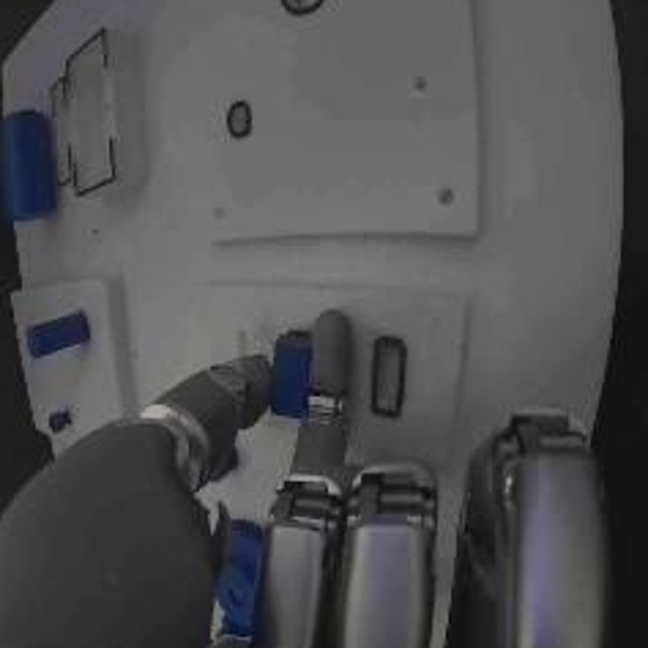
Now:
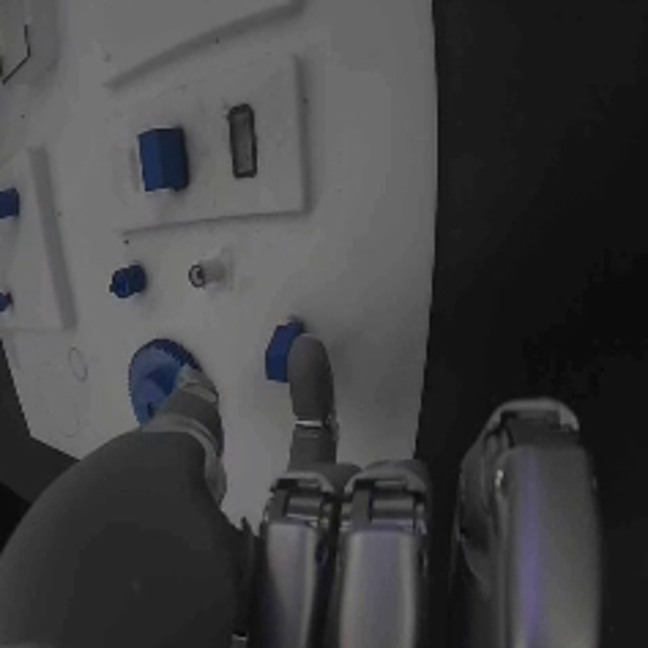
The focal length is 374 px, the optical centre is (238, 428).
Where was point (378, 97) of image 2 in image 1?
[543, 365]
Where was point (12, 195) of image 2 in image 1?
[80, 320]
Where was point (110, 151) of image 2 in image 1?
[213, 324]
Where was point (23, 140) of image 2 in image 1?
[95, 259]
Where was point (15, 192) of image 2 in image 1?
[83, 318]
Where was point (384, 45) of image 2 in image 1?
[559, 309]
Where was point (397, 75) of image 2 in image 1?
[567, 347]
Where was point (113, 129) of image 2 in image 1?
[218, 297]
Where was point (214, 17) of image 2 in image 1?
[370, 216]
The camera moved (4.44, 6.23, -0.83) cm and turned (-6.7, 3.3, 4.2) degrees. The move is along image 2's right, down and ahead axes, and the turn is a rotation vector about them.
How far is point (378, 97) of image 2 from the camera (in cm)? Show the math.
Same point in image 1: (543, 365)
Lens distortion: too large to triangulate
Depth by eye ≈ 11.3 cm
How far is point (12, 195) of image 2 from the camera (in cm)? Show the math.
Same point in image 1: (80, 320)
Lens distortion: too large to triangulate
Depth by eye ≈ 21.8 cm
